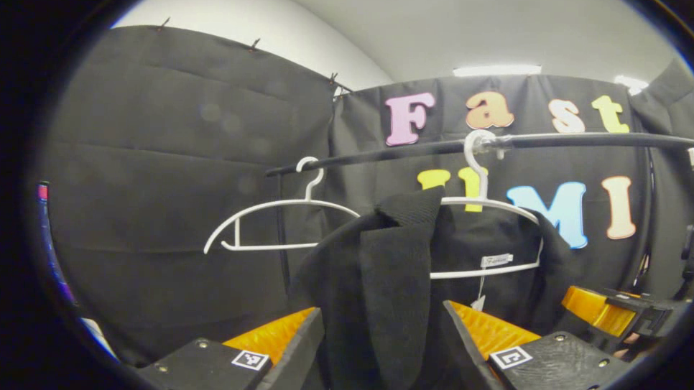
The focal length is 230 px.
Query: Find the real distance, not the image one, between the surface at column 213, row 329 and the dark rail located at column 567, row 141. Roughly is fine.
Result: That's roughly 119cm.
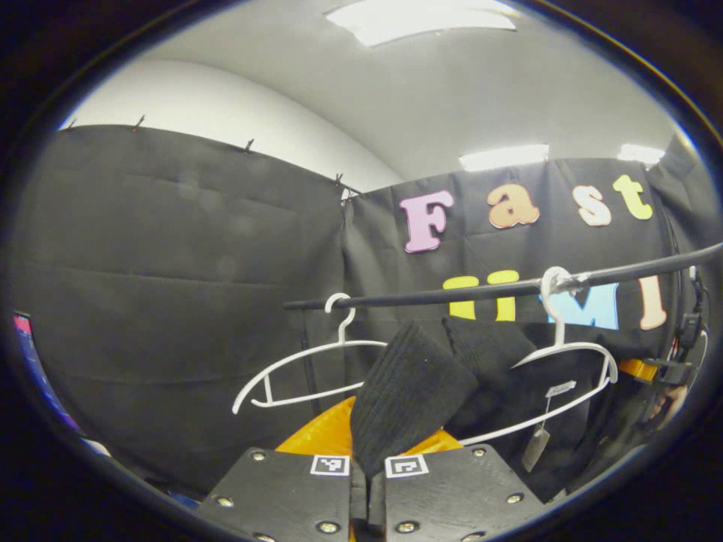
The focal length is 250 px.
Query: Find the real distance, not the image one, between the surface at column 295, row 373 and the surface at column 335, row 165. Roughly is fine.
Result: That's roughly 209cm.
